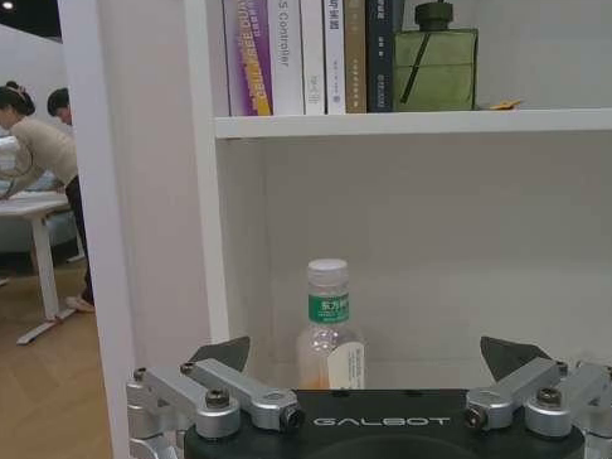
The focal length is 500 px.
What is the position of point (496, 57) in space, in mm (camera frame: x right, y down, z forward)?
(249, -225, 630)

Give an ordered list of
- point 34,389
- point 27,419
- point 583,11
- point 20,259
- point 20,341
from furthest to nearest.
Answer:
point 20,259
point 20,341
point 34,389
point 27,419
point 583,11

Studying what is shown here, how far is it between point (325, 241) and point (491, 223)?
232 millimetres

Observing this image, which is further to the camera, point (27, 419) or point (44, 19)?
point (44, 19)

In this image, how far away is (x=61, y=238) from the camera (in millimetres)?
4318

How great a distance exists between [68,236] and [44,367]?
2.146 m

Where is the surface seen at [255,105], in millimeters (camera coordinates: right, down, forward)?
(-50, -122, 493)

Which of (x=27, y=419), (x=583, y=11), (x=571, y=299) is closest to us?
(x=583, y=11)

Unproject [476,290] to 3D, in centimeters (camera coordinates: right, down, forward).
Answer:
(24.3, 8.7, 69.0)

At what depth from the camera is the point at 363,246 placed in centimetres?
69.3

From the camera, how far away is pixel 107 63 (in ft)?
2.263

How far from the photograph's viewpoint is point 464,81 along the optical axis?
0.519 m

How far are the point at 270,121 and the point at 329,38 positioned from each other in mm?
105

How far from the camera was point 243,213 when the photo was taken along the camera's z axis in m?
0.552

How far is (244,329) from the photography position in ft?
1.788

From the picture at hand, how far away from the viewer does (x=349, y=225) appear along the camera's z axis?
2.260ft

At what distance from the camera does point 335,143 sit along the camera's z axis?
0.670m

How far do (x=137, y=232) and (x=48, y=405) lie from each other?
1.799m

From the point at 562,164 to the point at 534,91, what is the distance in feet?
0.346

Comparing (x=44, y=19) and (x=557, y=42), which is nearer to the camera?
(x=557, y=42)

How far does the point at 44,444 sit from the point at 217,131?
1899 millimetres

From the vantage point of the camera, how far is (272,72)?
48.5cm
